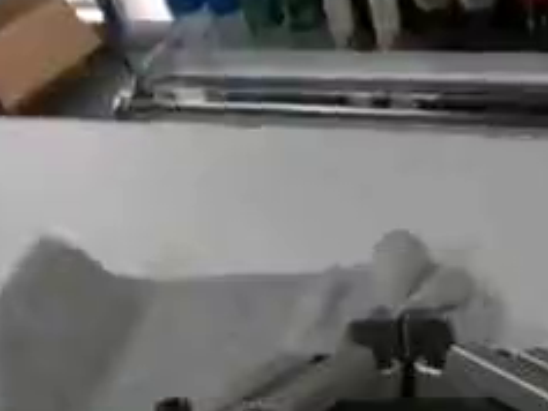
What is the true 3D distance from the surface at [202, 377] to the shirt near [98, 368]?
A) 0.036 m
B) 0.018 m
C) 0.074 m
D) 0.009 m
A

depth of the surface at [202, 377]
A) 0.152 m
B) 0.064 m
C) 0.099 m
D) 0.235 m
D

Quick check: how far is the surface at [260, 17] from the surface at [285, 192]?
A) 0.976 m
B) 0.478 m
A

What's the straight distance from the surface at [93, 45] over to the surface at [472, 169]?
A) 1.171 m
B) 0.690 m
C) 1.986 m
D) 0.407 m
C

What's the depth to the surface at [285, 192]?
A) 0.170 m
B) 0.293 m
B

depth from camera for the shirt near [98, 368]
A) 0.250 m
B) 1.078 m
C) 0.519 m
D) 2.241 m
A

